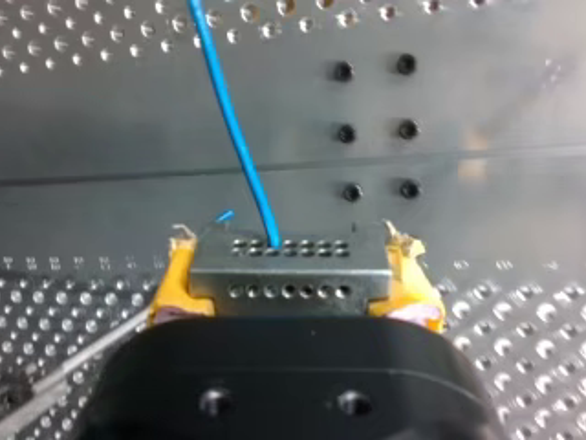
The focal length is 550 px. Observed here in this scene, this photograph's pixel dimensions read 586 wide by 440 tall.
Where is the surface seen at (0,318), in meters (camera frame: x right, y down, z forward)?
(-0.214, 0.072, 0.400)

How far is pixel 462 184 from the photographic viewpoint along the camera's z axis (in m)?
0.271

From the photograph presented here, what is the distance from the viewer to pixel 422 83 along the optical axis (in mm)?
265

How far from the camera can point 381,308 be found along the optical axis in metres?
0.119

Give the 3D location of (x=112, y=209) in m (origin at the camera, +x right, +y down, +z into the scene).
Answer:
(-0.113, -0.006, 0.343)

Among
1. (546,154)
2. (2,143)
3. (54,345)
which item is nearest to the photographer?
(546,154)

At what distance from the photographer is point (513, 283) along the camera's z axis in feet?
0.905

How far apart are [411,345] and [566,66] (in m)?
0.210

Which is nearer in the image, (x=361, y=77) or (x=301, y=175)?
(x=361, y=77)

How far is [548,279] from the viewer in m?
0.270

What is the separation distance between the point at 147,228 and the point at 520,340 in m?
0.221

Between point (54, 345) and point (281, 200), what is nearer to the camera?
point (281, 200)

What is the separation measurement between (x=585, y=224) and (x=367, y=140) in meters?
0.110

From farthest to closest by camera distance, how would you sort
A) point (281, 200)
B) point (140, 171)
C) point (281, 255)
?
1. point (140, 171)
2. point (281, 200)
3. point (281, 255)

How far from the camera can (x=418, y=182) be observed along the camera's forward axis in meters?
0.278

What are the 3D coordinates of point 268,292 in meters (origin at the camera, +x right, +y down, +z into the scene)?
(-0.005, 0.016, 0.119)

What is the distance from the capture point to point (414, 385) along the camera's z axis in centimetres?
7.5

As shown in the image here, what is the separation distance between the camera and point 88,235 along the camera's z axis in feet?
1.160

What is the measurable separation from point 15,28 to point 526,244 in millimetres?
314

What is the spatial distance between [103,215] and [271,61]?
0.147 metres

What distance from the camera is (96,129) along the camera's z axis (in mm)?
331

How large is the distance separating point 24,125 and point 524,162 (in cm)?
29.4

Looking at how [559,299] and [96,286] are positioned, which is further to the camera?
[96,286]
